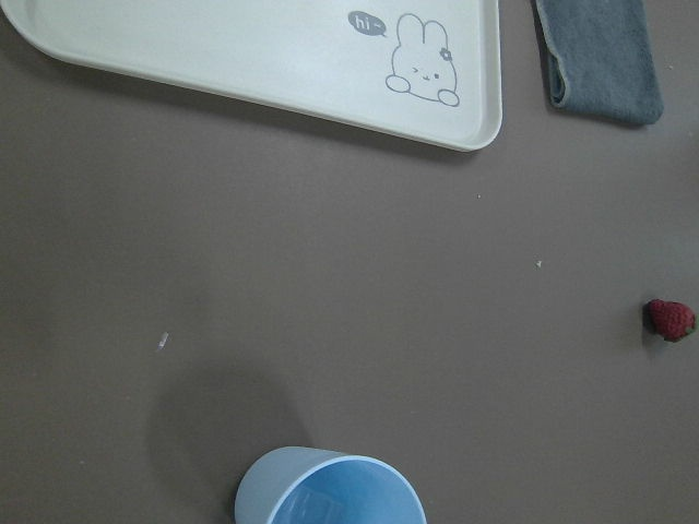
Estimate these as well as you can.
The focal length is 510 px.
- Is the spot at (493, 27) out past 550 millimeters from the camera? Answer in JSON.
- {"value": false}
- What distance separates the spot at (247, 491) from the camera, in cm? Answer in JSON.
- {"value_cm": 24.8}
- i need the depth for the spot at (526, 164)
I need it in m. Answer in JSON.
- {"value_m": 0.388}
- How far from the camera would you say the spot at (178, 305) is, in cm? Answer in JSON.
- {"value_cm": 26.9}
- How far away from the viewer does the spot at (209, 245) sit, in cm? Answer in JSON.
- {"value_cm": 28.0}
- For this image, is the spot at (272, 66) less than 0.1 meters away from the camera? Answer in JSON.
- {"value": false}
